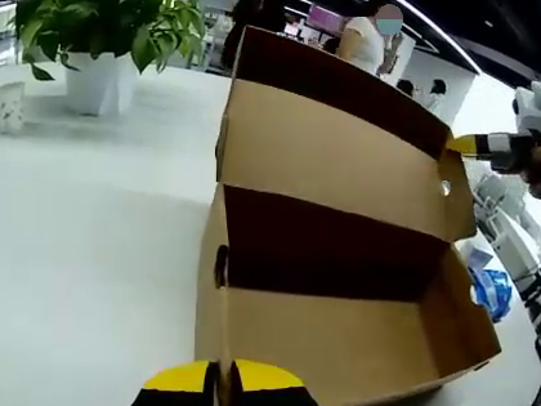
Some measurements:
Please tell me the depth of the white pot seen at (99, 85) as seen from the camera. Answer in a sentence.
The white pot seen at (99, 85) sits 38.2 cm from the camera.
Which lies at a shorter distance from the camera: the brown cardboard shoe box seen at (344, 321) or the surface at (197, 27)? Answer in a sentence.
Of the brown cardboard shoe box seen at (344, 321) and the surface at (197, 27), nearest the camera position is the brown cardboard shoe box seen at (344, 321).
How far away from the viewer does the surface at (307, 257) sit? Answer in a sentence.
The surface at (307, 257) appears at a camera distance of 24.8 cm.
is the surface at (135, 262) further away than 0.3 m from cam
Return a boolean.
False
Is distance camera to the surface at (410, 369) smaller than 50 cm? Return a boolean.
True
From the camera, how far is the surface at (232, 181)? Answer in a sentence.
From the viewpoint of this photo, the surface at (232, 181) is 21.0 cm away.
